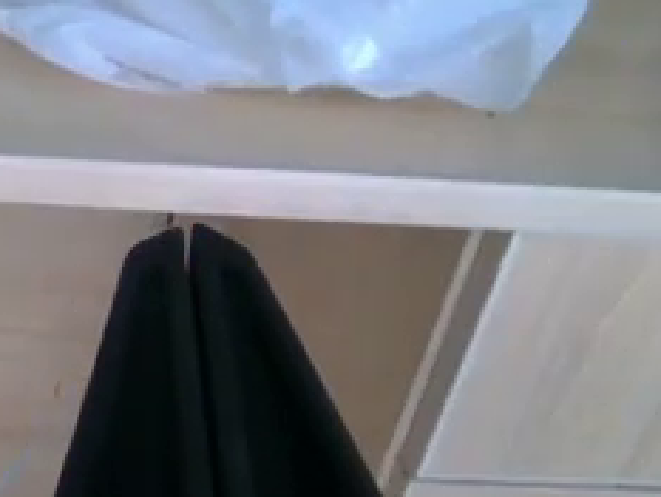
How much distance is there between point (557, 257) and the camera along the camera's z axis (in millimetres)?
380

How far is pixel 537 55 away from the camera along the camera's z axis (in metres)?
0.319

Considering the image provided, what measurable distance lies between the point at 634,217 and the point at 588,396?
0.300ft

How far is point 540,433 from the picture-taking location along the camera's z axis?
1.406 feet

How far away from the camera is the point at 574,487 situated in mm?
448

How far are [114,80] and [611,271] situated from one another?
0.206 metres

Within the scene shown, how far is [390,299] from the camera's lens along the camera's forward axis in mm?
428

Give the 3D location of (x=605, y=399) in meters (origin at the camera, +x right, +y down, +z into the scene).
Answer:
(0.114, 0.066, 0.431)

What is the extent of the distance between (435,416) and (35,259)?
0.542 metres

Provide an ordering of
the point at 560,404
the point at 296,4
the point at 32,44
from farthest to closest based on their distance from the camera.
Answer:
the point at 560,404, the point at 32,44, the point at 296,4

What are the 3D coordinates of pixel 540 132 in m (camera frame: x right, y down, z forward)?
(0.076, -0.043, 0.382)

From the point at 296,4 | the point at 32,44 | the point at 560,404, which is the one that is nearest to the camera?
the point at 296,4

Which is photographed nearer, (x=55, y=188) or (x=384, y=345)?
(x=55, y=188)

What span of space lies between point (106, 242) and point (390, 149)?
1.797ft

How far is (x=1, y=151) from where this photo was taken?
0.299 m

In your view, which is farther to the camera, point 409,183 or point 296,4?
point 409,183

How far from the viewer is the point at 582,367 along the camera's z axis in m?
0.417

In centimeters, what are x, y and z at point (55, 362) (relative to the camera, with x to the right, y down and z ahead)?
(-28.3, 11.8, 91.5)

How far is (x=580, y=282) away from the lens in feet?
1.280

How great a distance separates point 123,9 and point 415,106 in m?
0.119

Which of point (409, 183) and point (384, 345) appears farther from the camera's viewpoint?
point (384, 345)

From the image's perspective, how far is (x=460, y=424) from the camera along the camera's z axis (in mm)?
407

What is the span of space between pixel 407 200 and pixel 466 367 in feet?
0.267
